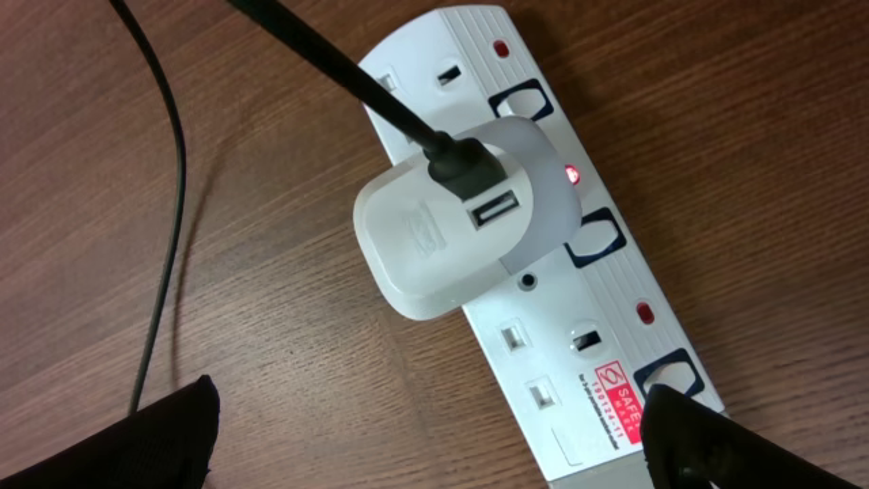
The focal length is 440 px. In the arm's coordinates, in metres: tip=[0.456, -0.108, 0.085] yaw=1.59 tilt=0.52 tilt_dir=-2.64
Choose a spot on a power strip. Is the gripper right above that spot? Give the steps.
Power strip: at (577, 330)
Where the gripper would land: (480, 343)
Error right in the image ≈ 0.034 m
Error up in the image ≈ 0.006 m
Image right, in the arm's axes = (cos(yaw), sin(yaw)) = (cos(1.59), sin(1.59)) = (-0.019, 1.000)
Image up, in the arm's axes = (-sin(yaw), cos(yaw)) = (-1.000, -0.019)
Move = error right × image right + error up × image up = 0.034 × (-0.019, 1.000) + 0.006 × (-1.000, -0.019) = (-0.007, 0.034) m
Target = tip + move = (0.456, -0.108) + (-0.007, 0.034) = (0.449, -0.074) m
Distance to move = √((-0.007)² + 0.034²) = 0.035 m
Lined up (within 0.02 m)? 0.035 ≥ 0.02, so no
